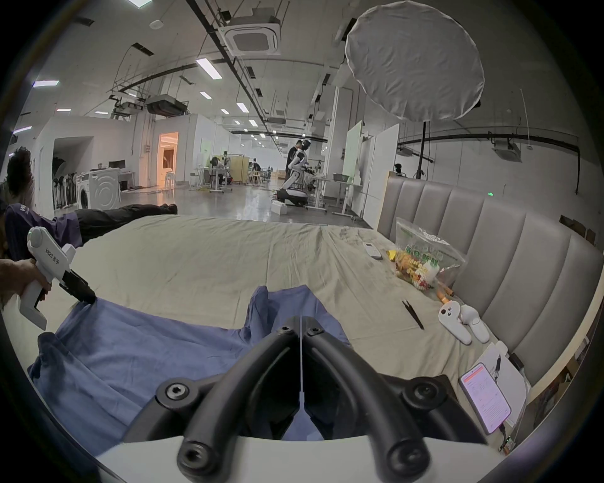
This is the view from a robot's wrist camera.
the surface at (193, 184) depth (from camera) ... 564cm
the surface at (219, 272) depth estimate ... 45cm
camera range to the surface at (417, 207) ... 68cm
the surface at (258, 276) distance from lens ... 47cm
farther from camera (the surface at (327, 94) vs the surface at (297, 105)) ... the surface at (297, 105)
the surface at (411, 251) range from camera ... 47cm
